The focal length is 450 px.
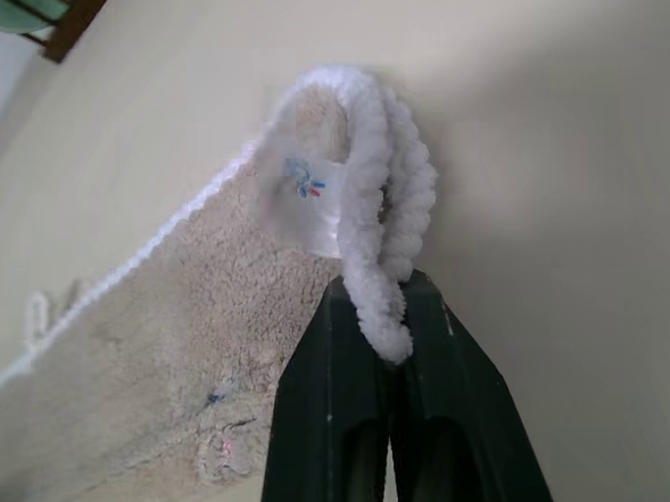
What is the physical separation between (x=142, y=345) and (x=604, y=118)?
0.478 feet

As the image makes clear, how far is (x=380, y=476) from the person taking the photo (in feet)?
0.208

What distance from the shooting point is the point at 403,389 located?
6.5 centimetres

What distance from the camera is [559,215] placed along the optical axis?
86 millimetres

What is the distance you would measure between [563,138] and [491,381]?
0.175 feet

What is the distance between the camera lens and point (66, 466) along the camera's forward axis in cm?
17.3

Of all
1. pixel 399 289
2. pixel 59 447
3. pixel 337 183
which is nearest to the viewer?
pixel 399 289

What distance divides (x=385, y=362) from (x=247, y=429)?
6.0 cm

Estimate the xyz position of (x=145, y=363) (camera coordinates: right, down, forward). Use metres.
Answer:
(-0.063, 0.037, 0.148)

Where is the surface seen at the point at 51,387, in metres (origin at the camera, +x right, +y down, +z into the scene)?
(-0.127, 0.061, 0.197)

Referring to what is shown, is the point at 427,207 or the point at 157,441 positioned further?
the point at 157,441

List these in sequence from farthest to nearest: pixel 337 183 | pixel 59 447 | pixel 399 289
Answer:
pixel 59 447, pixel 337 183, pixel 399 289

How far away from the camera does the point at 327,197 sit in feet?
0.362

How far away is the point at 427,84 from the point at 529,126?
28mm

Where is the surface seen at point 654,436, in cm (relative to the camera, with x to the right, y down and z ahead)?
(5.0, 2.9, 7.1)

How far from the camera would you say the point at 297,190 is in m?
0.115

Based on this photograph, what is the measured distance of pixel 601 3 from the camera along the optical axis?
91mm

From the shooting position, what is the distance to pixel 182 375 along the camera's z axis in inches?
5.21

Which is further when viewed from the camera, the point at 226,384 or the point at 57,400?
the point at 57,400

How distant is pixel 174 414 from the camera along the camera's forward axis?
0.431 feet

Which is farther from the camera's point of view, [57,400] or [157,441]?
[57,400]

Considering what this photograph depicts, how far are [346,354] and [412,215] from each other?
0.039 meters
